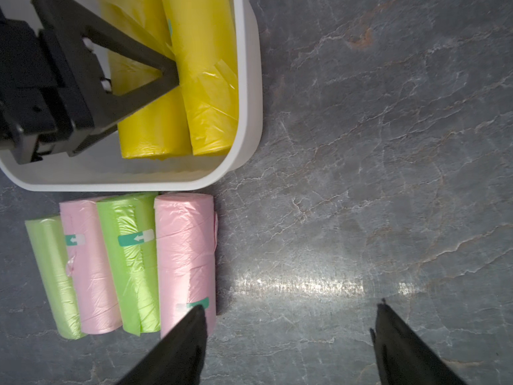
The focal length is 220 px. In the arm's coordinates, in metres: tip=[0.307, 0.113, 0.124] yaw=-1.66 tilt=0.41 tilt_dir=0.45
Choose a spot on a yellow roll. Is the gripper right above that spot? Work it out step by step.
Yellow roll: pixel (199, 18)
Where the gripper would land: (316, 237)
Offset right in the picture: about -0.079 m
Offset up in the picture: about 0.157 m
Picture right, in the arm's axes = (cos(yaw), sin(yaw)) = (cos(-1.66), sin(-1.66)) = (-0.089, -0.996)
Picture up, in the arm's axes = (-sin(yaw), cos(yaw)) = (0.996, -0.089)
Move = offset right * picture right + offset up * picture up = -0.079 * (-0.089, -0.996) + 0.157 * (0.996, -0.089) = (0.163, 0.065) m
New position = tip + move = (0.307, 0.113) + (0.163, 0.065) = (0.470, 0.178) m
Length of the move = sqrt(0.163^2 + 0.065^2) = 0.175 m
Lined up (within 0.02 m)? 0.175 >= 0.02, so no
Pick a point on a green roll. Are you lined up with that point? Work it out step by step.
Green roll: pixel (126, 213)
Where the gripper would land: (316, 237)
Offset right in the picture: about -0.168 m
Offset up in the picture: about 0.021 m
Picture right, in the arm's axes = (cos(yaw), sin(yaw)) = (cos(-1.66), sin(-1.66)) = (-0.089, -0.996)
Picture up, in the arm's axes = (-sin(yaw), cos(yaw)) = (0.996, -0.089)
Move = offset right * picture right + offset up * picture up = -0.168 * (-0.089, -0.996) + 0.021 * (0.996, -0.089) = (0.036, 0.165) m
New position = tip + move = (0.307, 0.113) + (0.036, 0.165) = (0.343, 0.278) m
Length of the move = sqrt(0.036^2 + 0.165^2) = 0.169 m
Lined up (within 0.02 m)? 0.169 >= 0.02, so no
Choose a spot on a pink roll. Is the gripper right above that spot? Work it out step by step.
Pink roll: pixel (88, 265)
Where the gripper would land: (316, 237)
Offset right in the picture: about -0.216 m
Offset up in the picture: about -0.029 m
Picture right, in the arm's axes = (cos(yaw), sin(yaw)) = (cos(-1.66), sin(-1.66)) = (-0.089, -0.996)
Picture up, in the arm's axes = (-sin(yaw), cos(yaw)) = (0.996, -0.089)
Move = offset right * picture right + offset up * picture up = -0.216 * (-0.089, -0.996) + (-0.029) * (0.996, -0.089) = (-0.010, 0.218) m
New position = tip + move = (0.307, 0.113) + (-0.010, 0.218) = (0.297, 0.331) m
Length of the move = sqrt((-0.010)^2 + 0.218^2) = 0.218 m
Lined up (within 0.02 m)? 0.218 >= 0.02, so no
